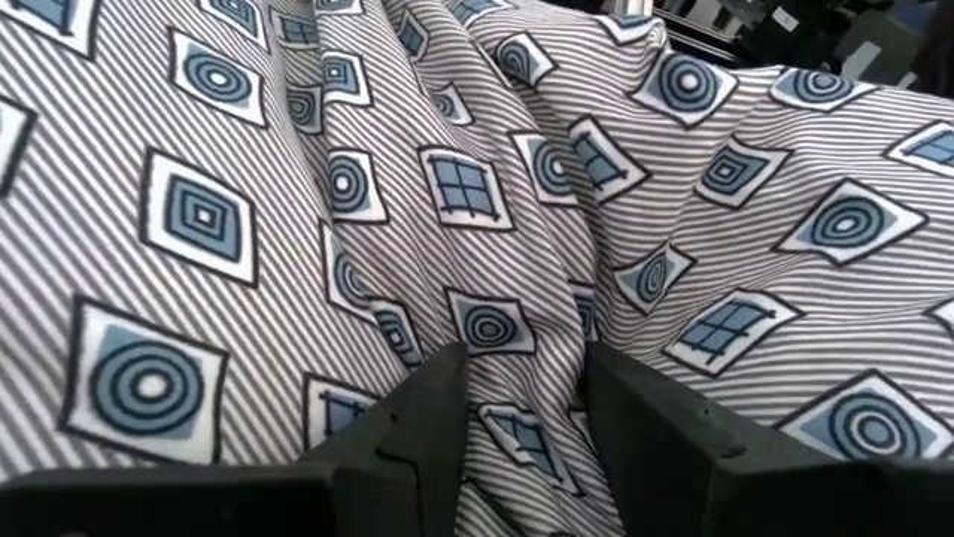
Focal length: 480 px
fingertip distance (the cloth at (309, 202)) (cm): 6
